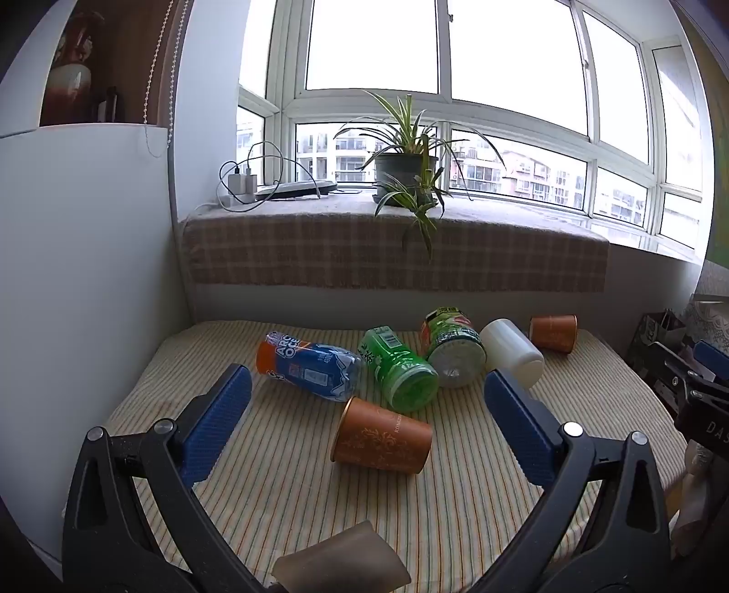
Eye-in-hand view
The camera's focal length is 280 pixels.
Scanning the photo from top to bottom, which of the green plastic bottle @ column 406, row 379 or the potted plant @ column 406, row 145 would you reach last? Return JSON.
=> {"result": "the green plastic bottle"}
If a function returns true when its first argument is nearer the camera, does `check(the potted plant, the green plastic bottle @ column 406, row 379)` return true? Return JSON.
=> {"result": "no"}
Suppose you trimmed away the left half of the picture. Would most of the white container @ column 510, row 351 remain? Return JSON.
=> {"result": "yes"}
